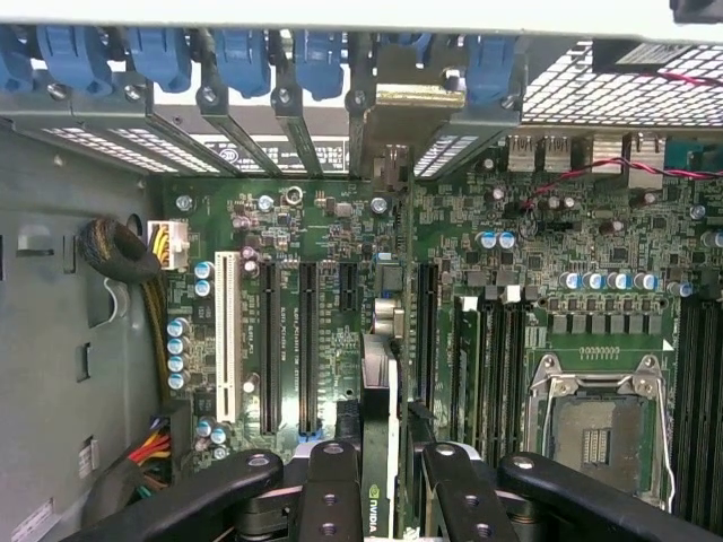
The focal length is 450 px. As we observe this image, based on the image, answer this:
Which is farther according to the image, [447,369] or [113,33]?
[447,369]

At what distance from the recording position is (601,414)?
240 mm

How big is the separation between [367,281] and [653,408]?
0.172 m

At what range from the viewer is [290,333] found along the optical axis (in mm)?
233

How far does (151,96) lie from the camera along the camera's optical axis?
4.75 inches

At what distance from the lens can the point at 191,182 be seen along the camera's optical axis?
0.227 meters

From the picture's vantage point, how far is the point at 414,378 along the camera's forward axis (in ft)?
0.769

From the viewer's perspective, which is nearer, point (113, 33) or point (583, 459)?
point (113, 33)

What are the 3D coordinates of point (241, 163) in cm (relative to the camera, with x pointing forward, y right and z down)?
(19.7, -5.3, -5.0)

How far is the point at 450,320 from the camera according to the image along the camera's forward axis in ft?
0.771

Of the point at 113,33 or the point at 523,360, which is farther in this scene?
the point at 523,360

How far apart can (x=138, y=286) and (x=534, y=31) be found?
201 mm

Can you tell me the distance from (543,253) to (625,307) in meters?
0.054

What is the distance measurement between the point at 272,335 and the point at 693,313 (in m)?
0.225

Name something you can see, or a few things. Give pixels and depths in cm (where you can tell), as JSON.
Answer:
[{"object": "bare CPU socket", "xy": [593, 430], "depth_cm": 24.0}, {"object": "gpu", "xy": [382, 451]}, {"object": "motherboard", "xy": [315, 215], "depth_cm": 23.1}, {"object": "blue slot latches", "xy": [243, 50], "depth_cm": 10.4}]

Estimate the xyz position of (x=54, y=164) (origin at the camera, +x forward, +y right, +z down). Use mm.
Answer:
(153, -107, -39)

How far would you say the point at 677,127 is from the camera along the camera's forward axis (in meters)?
0.196

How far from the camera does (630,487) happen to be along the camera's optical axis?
242mm
